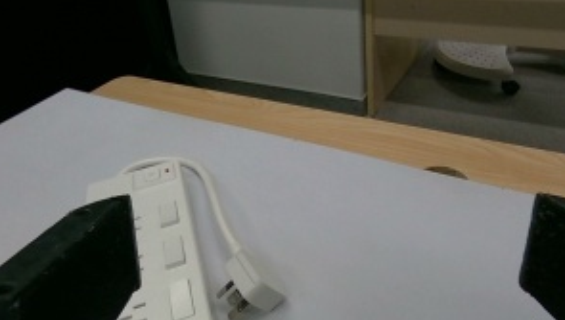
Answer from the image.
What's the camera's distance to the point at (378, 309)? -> 26.4 centimeters
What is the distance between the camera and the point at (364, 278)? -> 28.5 centimeters
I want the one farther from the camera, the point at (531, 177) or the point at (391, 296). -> the point at (531, 177)
